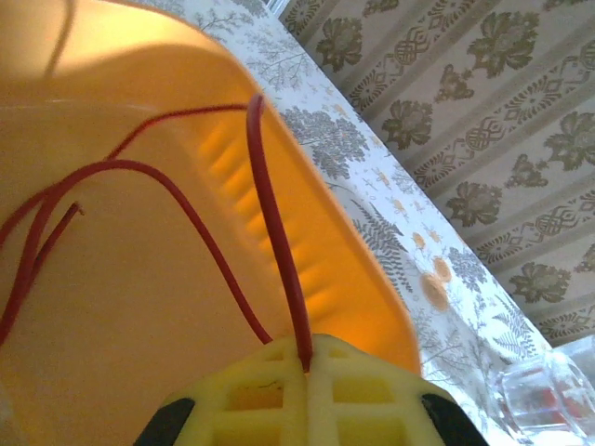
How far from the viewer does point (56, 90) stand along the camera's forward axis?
0.615 feet

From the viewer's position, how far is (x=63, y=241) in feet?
0.544

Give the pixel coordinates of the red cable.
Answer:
(279, 251)

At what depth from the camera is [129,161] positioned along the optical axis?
205 mm

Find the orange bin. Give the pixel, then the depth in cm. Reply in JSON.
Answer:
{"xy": [139, 279], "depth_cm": 17.9}

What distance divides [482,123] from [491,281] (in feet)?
0.636

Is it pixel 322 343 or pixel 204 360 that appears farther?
pixel 204 360

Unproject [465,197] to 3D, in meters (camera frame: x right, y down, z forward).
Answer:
(0.223, -0.035, 0.488)

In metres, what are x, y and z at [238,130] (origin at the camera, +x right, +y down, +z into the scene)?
(-0.038, -0.057, 0.222)

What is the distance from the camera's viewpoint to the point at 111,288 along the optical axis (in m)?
0.168

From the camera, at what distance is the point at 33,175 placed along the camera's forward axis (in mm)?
172

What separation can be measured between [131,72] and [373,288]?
183 millimetres

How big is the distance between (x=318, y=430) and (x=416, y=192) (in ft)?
1.349

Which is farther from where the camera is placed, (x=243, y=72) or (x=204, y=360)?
(x=243, y=72)

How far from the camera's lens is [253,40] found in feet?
1.254

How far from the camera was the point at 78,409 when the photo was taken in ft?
0.453

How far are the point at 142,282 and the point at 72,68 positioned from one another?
11.6 cm

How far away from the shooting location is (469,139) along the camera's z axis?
1.494 ft

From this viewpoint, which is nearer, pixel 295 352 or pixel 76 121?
pixel 295 352
